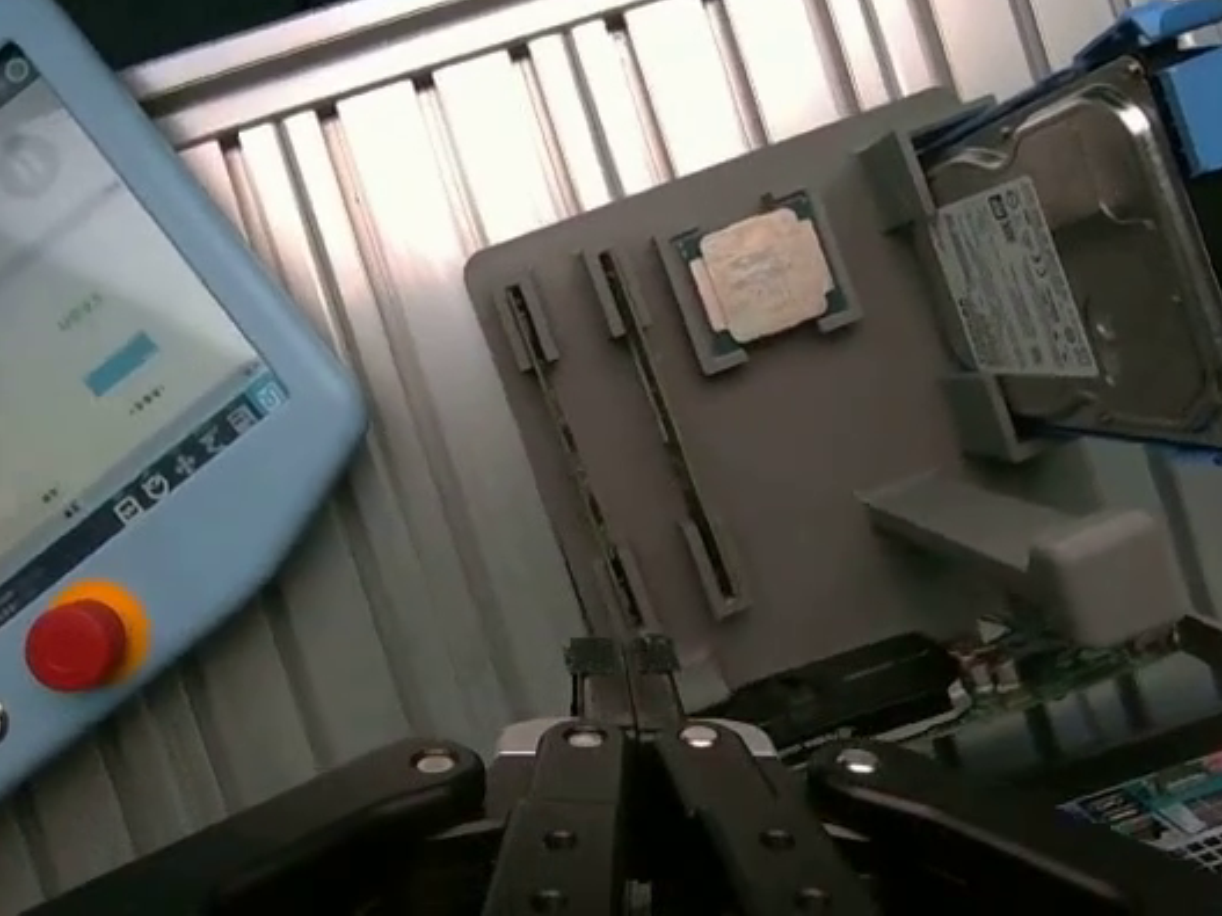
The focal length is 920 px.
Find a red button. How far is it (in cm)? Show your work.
Position in the image: (75, 643)
Opposite edges: (71, 603), (81, 690)
Span in the image = sqrt((81 - 71)^2 + (690 - 603)^2) = 88 px
Physical span: about 2.9 cm
Depth = focal length * physical span / span in the image = 920 * 2.9 / 88 = 30.3 cm
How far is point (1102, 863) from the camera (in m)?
0.080
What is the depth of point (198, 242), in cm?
32.2
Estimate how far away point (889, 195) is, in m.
0.342
